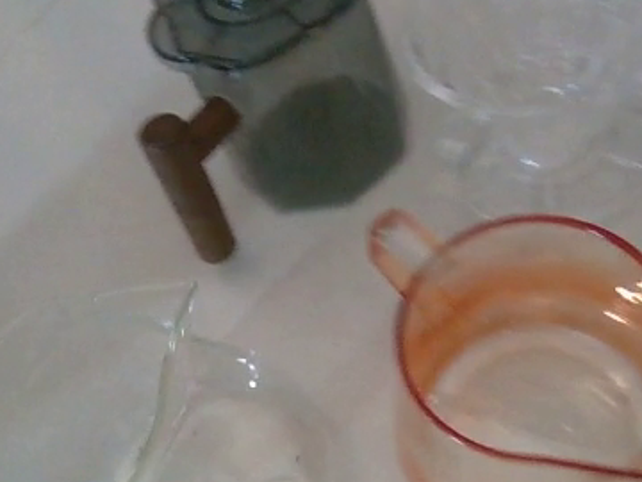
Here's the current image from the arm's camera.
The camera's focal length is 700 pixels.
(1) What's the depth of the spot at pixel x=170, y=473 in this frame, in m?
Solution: I'd say 0.291 m.
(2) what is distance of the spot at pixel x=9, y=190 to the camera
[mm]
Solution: About 424 mm from the camera.
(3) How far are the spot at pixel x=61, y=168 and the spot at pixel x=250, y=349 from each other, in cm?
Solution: Approximately 18.7 cm.
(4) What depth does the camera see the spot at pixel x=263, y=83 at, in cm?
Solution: Depth: 27.8 cm.
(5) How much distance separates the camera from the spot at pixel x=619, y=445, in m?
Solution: That's 0.248 m.
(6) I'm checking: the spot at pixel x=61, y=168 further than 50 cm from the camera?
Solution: no
